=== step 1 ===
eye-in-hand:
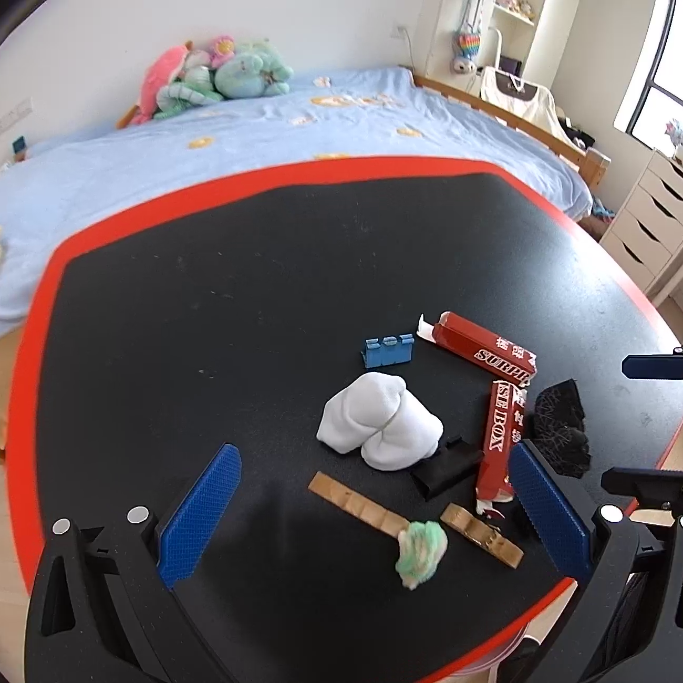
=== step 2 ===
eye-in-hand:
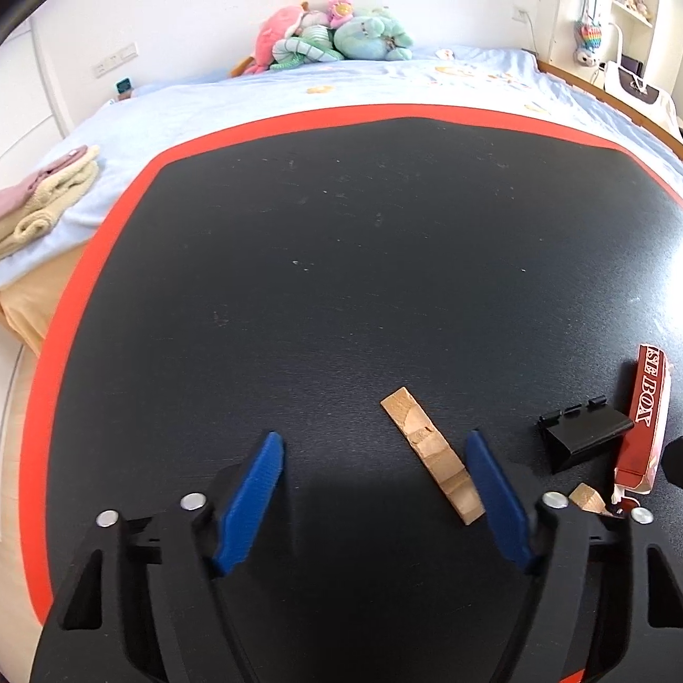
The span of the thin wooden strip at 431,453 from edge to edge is 12 millimeters.
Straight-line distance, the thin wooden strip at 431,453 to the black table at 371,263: 103 millimeters.
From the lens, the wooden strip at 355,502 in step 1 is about 162 millimeters away.
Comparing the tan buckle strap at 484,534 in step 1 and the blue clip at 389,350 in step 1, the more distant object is the blue clip.
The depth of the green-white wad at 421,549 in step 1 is 139 millimeters.
